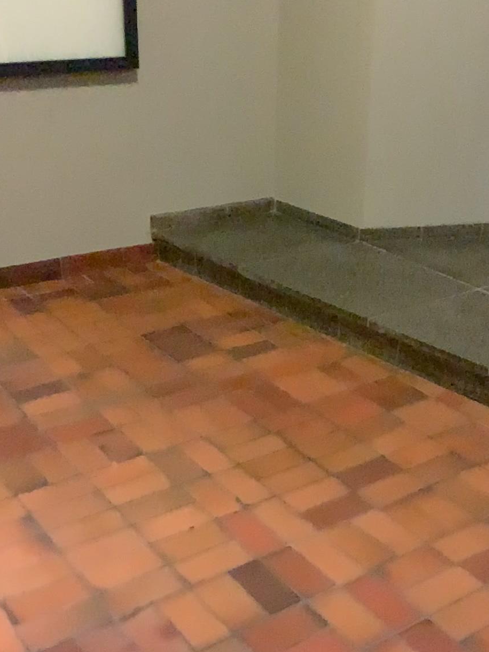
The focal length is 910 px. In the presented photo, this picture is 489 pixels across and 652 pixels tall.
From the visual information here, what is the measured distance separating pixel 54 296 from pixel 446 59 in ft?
6.45

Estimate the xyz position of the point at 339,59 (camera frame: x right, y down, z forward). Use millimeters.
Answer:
(417, -1172, 4088)

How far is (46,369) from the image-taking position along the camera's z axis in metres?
3.30

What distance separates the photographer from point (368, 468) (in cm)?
271

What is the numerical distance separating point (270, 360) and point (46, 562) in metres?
1.33

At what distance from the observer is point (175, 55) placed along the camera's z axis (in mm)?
4151

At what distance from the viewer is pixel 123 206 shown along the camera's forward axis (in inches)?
168

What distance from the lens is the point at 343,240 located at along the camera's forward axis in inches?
165

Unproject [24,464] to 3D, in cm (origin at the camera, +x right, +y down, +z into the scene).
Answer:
(-65, 41, 272)

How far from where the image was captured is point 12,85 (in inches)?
148

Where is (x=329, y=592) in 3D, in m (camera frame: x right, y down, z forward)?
(0.21, 0.65, 2.19)

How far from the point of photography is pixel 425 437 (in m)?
2.86

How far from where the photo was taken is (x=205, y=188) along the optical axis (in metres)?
4.47

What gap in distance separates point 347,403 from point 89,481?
0.92m

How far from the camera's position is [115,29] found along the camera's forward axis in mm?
3956
